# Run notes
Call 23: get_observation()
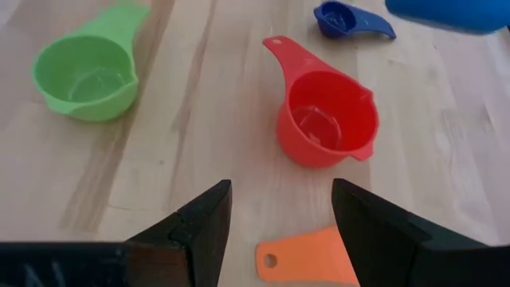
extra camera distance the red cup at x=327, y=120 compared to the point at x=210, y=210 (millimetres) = 194
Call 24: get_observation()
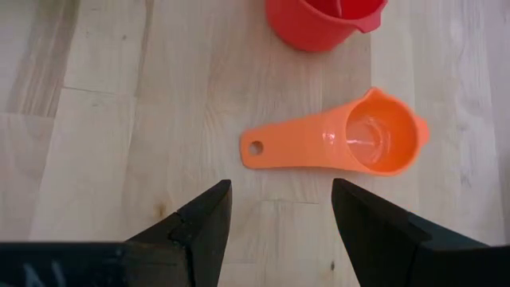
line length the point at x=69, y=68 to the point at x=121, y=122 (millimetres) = 50
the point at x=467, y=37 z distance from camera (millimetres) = 263
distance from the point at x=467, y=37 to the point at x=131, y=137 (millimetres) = 333
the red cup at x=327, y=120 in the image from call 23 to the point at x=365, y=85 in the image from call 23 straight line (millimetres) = 86
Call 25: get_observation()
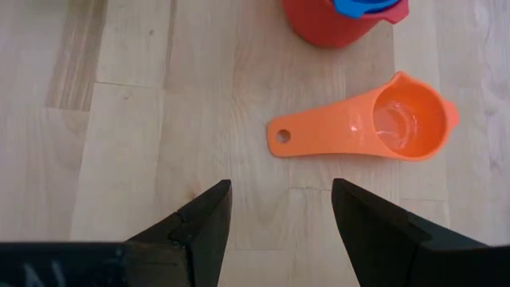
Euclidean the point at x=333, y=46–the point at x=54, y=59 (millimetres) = 201
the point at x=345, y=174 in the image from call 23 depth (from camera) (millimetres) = 254
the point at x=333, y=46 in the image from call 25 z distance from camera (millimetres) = 203
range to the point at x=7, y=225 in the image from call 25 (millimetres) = 152
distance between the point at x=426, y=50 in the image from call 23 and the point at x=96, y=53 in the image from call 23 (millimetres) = 415
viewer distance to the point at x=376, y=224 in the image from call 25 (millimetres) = 73
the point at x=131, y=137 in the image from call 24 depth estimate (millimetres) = 173
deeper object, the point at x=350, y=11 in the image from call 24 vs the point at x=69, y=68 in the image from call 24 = point at x=350, y=11 in the image from call 24
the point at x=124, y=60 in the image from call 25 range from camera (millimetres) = 180
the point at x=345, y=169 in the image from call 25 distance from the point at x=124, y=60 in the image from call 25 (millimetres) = 181
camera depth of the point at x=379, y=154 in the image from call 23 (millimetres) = 273
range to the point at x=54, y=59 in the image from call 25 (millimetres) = 172
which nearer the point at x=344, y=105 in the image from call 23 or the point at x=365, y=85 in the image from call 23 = point at x=344, y=105 in the image from call 23
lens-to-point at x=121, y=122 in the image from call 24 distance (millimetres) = 173
